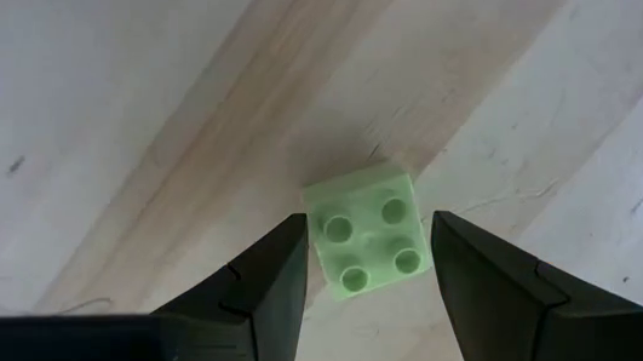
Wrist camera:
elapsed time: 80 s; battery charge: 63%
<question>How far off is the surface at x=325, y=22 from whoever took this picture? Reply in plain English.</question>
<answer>4.6 in or so.</answer>
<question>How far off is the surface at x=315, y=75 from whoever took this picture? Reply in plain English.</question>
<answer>4.7 in or so.</answer>
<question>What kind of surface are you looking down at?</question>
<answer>A pale wooden surface</answer>
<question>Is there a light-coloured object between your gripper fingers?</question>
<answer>Yes, there is a light green block between them.</answer>
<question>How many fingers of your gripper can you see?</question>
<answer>Two fingers</answer>
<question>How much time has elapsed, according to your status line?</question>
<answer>The elapsed time is 80 s.</answer>
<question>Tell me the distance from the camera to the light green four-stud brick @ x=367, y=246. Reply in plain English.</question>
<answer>About 4.5 in from the camera.</answer>
